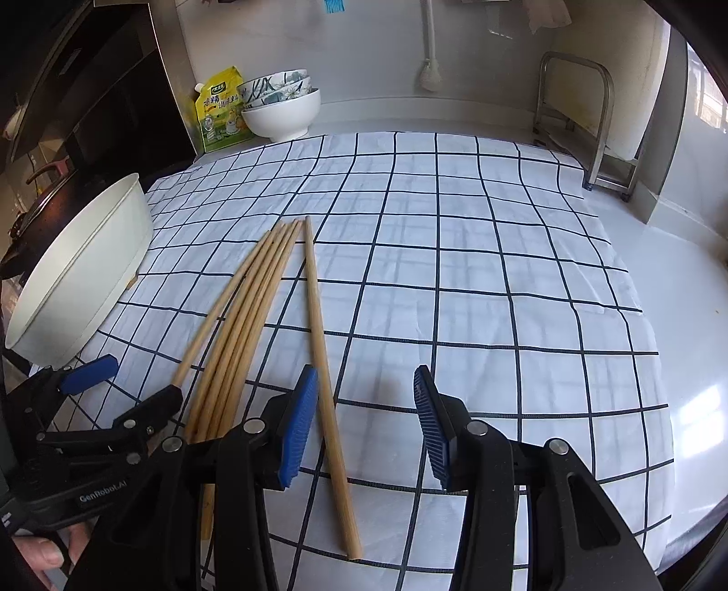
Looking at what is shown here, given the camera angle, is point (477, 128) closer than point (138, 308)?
No

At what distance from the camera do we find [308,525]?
9.8 centimetres

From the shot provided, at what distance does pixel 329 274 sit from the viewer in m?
0.189

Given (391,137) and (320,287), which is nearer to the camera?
(320,287)

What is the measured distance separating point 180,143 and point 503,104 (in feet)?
2.101

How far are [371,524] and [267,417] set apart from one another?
0.070 m

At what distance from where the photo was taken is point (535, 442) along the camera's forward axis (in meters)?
0.108

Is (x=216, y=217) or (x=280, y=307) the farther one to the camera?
(x=216, y=217)

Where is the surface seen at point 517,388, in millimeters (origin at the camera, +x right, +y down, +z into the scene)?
(78, 41, 126)

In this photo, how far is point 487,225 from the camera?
7.99 inches

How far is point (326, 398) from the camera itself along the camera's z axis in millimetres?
134

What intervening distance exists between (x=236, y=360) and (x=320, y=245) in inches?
4.21

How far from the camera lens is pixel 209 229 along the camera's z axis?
25.1 centimetres

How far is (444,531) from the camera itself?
0.295 ft

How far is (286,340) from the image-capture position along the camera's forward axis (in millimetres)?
161

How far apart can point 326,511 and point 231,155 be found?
0.452 meters

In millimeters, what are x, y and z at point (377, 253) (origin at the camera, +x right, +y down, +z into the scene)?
(9, -40, 197)
